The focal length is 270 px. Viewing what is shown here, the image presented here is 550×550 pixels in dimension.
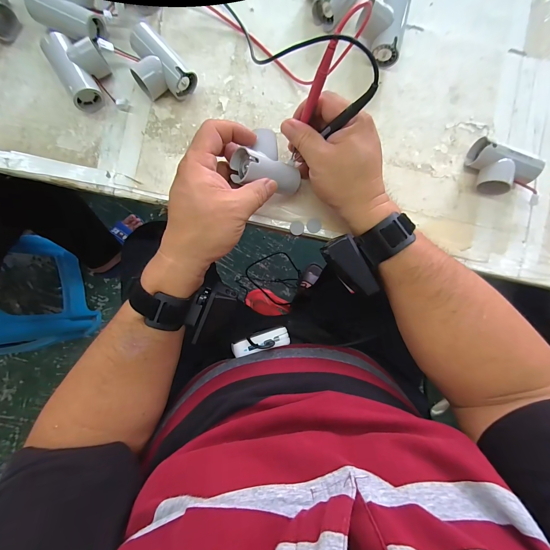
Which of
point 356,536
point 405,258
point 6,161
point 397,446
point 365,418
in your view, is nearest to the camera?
point 356,536

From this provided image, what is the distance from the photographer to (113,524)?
0.627 feet

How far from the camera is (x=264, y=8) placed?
13.52 inches

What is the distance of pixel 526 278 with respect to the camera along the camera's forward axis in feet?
1.128

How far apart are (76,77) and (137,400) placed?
355 millimetres

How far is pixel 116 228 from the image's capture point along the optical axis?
999 mm

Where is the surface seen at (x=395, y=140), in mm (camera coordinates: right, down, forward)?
(153, -171, 344)

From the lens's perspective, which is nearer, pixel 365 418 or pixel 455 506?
pixel 455 506

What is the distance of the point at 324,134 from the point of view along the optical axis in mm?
273

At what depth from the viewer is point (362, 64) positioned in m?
0.343

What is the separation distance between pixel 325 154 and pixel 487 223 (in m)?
0.236

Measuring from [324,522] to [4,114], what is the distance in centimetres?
51.5

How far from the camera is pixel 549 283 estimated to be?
0.343m

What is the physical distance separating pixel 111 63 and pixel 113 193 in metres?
0.163

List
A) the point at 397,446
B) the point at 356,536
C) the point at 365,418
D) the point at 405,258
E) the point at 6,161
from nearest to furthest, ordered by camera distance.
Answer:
the point at 356,536
the point at 397,446
the point at 365,418
the point at 405,258
the point at 6,161

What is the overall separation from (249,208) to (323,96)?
0.431ft

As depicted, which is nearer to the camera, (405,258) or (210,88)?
(405,258)

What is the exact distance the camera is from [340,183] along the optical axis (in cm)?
26.8

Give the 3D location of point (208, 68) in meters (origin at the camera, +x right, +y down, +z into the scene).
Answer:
(-0.083, -0.258, 0.338)

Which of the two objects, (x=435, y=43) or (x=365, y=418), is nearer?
(x=365, y=418)

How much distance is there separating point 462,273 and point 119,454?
348 millimetres

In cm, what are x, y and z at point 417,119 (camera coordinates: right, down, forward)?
(18.3, -20.0, 34.7)

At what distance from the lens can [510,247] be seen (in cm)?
34.3
